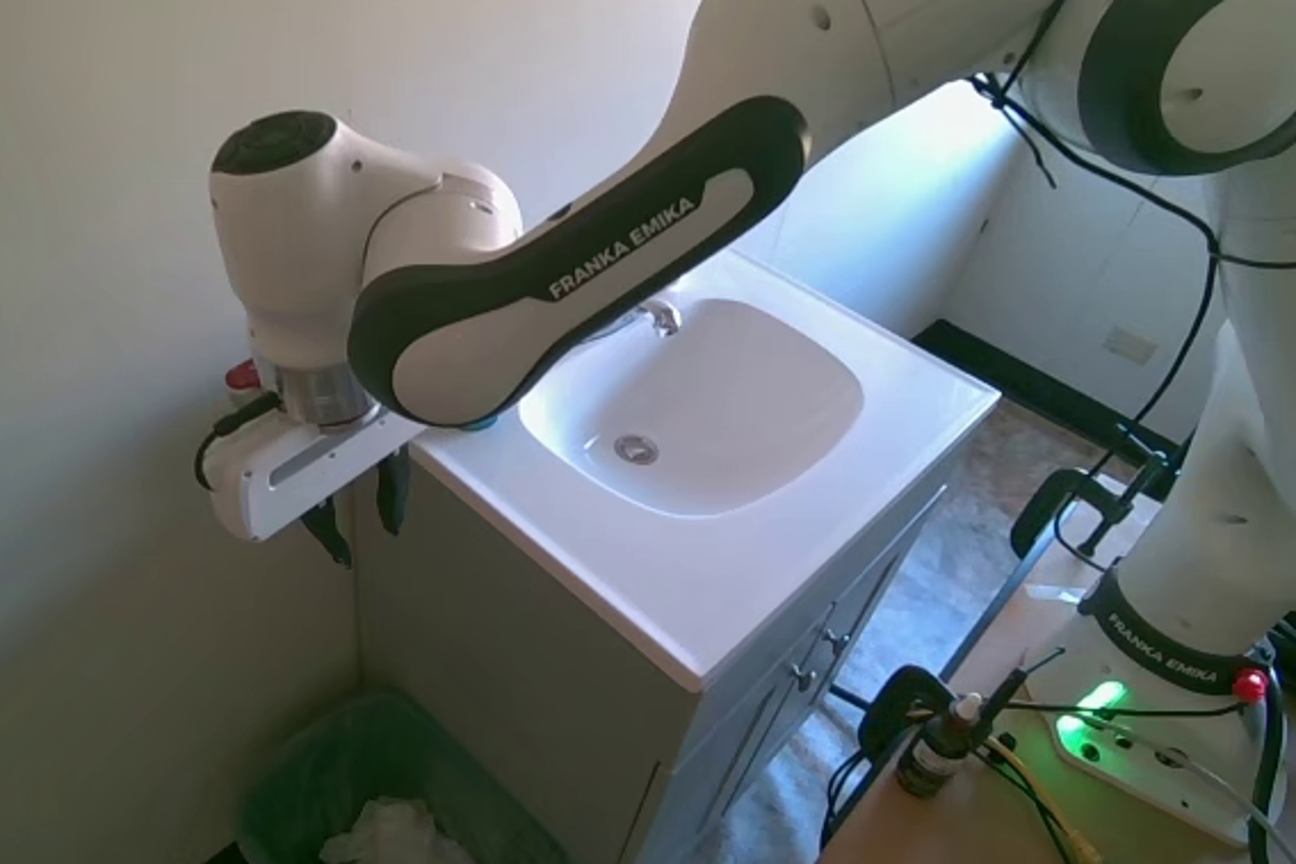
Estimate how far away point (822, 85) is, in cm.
43.5
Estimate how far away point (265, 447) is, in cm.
57.5
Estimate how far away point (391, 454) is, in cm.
68.5
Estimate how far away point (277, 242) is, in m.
0.490
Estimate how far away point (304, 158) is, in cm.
47.3
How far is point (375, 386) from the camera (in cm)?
47.0
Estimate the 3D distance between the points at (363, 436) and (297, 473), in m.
0.056
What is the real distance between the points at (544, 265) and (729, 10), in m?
0.157
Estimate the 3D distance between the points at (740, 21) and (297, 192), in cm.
24.2
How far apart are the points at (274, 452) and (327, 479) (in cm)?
5.9
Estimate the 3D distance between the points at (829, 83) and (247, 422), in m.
0.392
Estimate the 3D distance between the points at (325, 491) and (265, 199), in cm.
22.8
